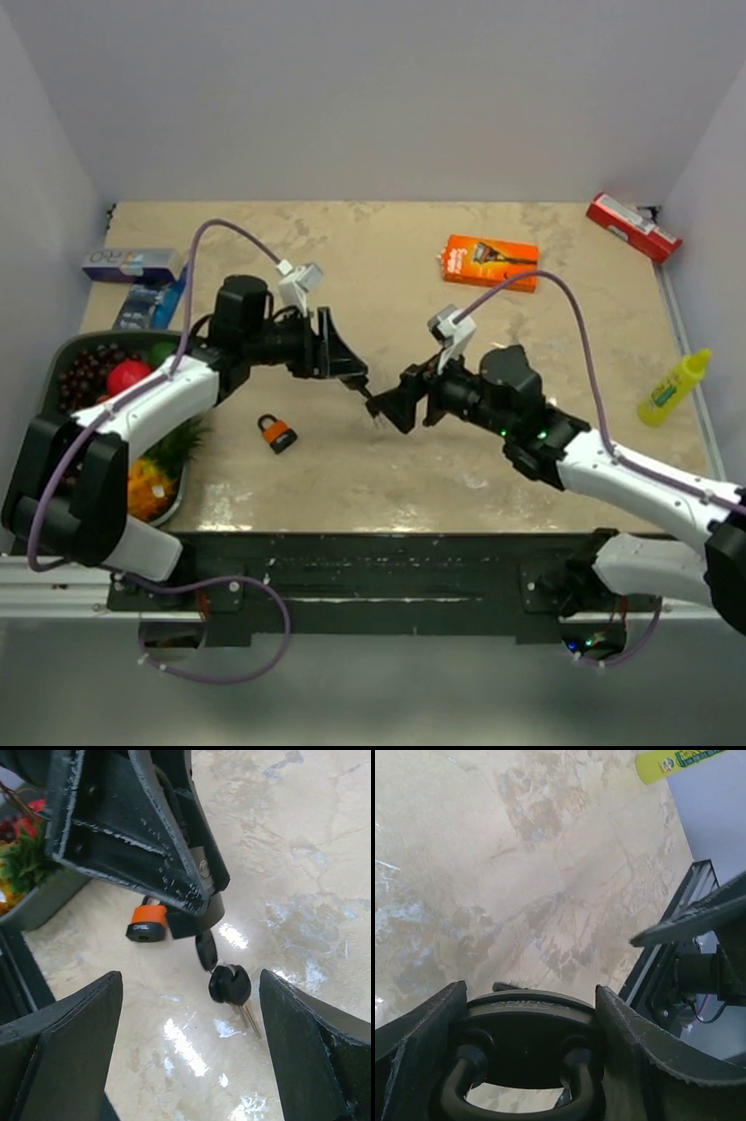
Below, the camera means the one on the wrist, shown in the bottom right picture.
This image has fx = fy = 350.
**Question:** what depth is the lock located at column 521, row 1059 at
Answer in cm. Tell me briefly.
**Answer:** About 11.9 cm from the camera.

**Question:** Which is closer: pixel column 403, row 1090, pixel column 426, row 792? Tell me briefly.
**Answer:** Pixel column 403, row 1090 is nearer the lens.

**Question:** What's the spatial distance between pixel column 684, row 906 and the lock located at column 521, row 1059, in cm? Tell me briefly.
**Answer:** Just about 57.5 cm.

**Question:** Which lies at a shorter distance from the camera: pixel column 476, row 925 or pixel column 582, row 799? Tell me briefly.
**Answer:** Pretty sure it's pixel column 476, row 925.

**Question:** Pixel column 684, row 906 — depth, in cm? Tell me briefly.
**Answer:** It's about 63.6 cm away.

